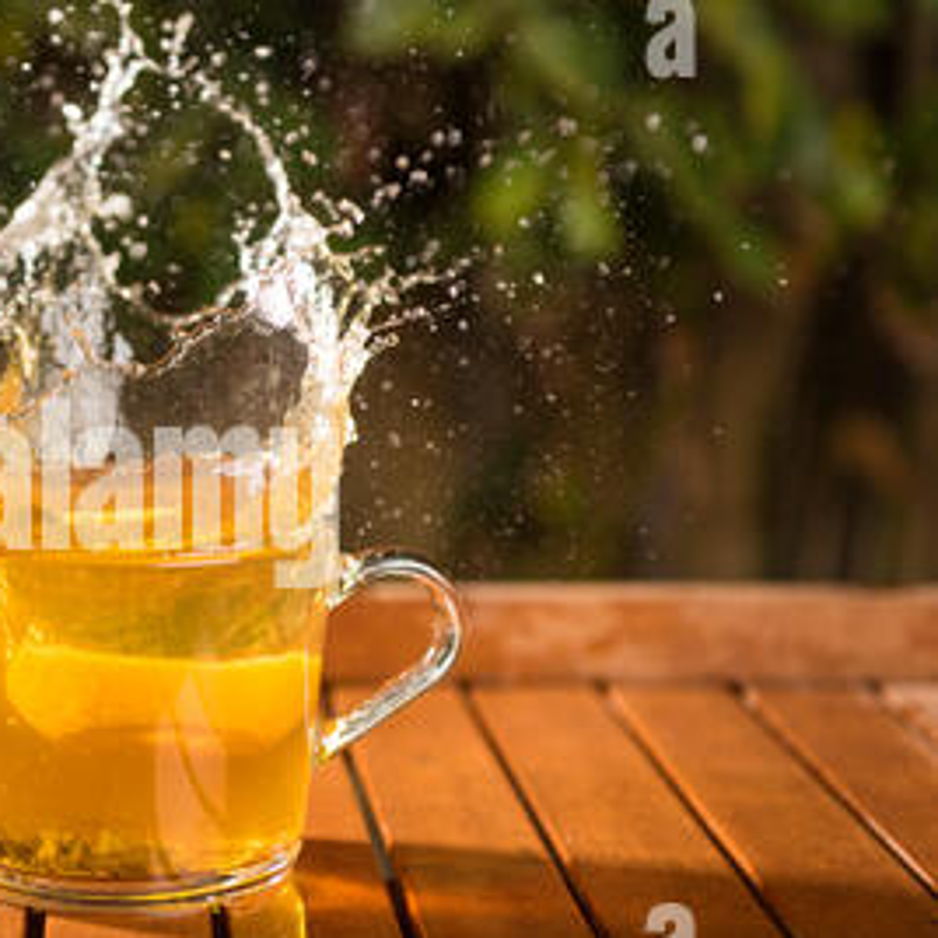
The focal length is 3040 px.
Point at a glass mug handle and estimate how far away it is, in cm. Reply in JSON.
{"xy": [407, 677], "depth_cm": 66.9}
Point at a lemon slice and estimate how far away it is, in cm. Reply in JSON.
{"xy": [162, 694], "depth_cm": 62.4}
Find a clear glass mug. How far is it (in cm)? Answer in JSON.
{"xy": [134, 708], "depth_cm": 62.4}
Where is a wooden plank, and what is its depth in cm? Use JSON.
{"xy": [638, 845], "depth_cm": 68.7}
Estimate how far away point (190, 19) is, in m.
0.85
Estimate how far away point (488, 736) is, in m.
0.77
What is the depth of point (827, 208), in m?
1.00
